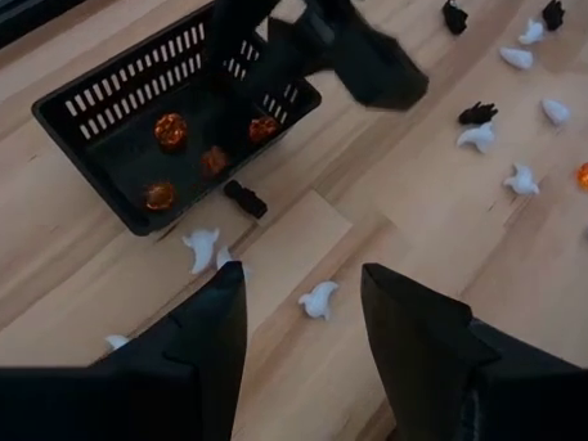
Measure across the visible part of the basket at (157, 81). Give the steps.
Actual size ~ 11.2 cm
Opposite edges: (132, 48), (231, 174)
Size in the image = sqrt((231 - 132)**2 + (174 - 48)**2) = 160 px
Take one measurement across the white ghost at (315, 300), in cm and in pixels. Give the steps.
Actual size ~ 2.4 cm
Opposite edges: (311, 317), (321, 284)
Size in the image = sqrt((321 - 311)**2 + (317 - 284)**2) = 34 px
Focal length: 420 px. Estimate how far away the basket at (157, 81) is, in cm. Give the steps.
Depth = focal length * actual size / size in the image = 420 * 11.2 / 160 = 29.4 cm
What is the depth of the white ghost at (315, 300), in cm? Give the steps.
Depth = focal length * actual size / size in the image = 420 * 2.4 / 34 = 29.6 cm
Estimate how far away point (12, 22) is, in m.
0.319
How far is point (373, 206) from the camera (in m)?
0.327
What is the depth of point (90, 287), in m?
0.276
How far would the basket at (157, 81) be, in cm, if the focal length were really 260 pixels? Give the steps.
Depth = focal length * actual size / size in the image = 260 * 11.2 / 160 = 18.2 cm
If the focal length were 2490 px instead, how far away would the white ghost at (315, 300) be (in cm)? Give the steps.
Depth = focal length * actual size / size in the image = 2490 * 2.4 / 34 = 175.8 cm
